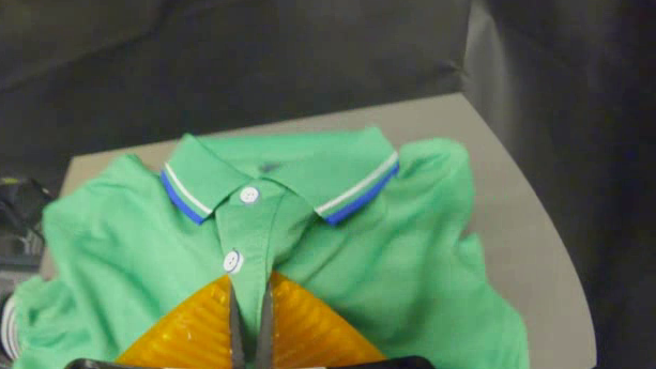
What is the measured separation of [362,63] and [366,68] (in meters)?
0.01

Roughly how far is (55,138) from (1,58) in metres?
0.25

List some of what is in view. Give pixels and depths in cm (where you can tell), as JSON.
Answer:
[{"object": "green polo shirt", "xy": [407, 263]}, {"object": "grey table", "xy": [522, 221], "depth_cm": 20.9}]

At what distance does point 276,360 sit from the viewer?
8.9 cm

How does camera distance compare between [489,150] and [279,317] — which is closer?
[279,317]

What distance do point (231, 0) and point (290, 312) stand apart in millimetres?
546

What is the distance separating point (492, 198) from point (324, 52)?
19.38 inches

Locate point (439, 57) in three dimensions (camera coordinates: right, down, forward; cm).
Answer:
(22.0, -26.0, 58.3)

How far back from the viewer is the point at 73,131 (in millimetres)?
566

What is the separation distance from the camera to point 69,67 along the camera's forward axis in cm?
44.1

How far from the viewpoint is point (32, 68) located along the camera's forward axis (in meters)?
0.41

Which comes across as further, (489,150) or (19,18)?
(19,18)

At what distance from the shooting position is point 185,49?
51.8 centimetres

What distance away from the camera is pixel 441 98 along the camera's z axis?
291 mm

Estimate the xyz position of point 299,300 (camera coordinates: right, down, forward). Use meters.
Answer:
(-0.009, 0.053, 0.131)

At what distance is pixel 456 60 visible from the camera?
1.923 feet

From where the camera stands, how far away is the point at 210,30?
50.5 cm

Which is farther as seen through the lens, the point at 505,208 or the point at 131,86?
the point at 131,86
